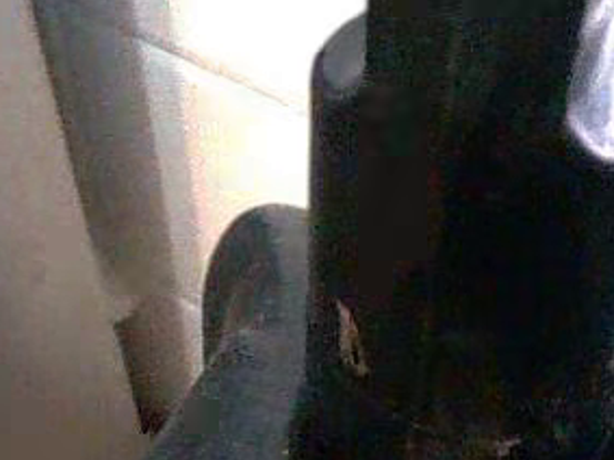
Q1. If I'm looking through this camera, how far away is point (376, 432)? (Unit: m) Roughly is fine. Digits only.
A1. 0.06

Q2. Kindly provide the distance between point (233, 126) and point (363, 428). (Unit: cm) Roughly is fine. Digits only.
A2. 46

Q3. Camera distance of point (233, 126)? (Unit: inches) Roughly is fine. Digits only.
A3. 20

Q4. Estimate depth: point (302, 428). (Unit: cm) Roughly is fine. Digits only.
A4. 7

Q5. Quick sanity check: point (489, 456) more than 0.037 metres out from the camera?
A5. Yes

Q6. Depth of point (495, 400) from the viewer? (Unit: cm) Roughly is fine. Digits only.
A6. 6

